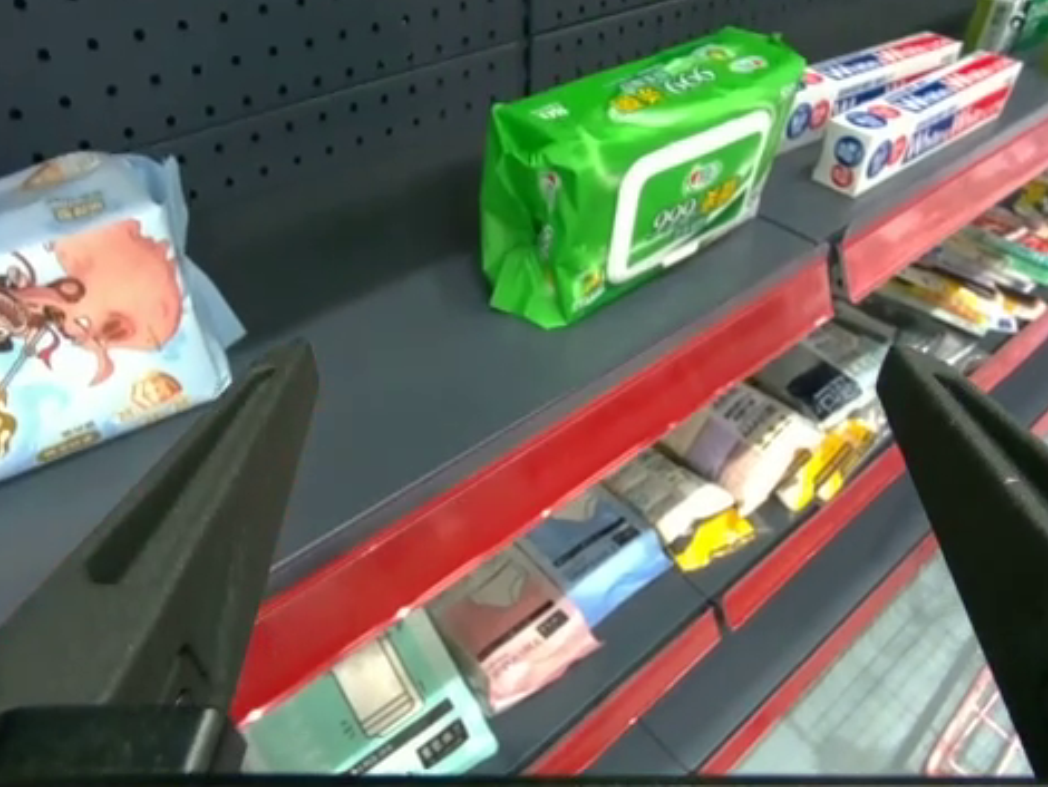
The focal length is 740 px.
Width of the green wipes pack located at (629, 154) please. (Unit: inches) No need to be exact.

4

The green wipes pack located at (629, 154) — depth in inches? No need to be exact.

14

